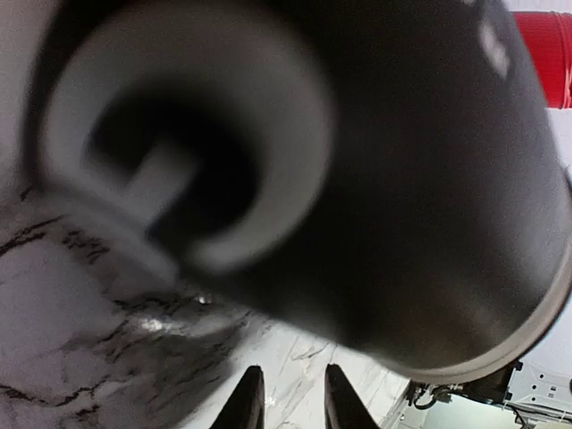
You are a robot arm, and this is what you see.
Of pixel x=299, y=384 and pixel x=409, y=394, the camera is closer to pixel x=299, y=384.
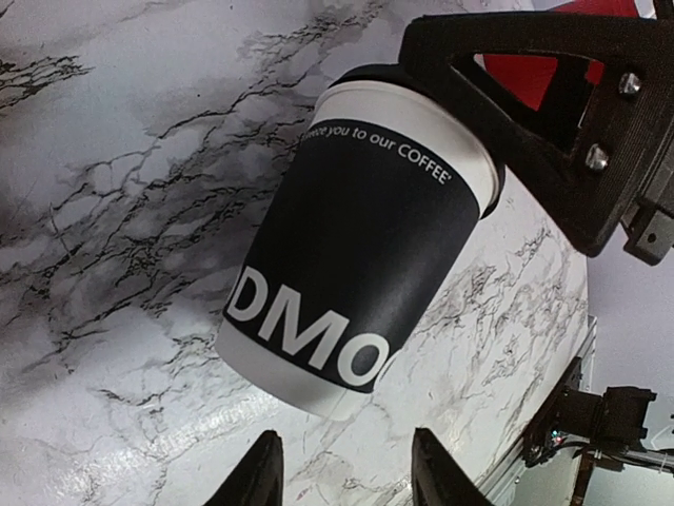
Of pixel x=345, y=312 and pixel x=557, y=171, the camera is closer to pixel x=557, y=171.
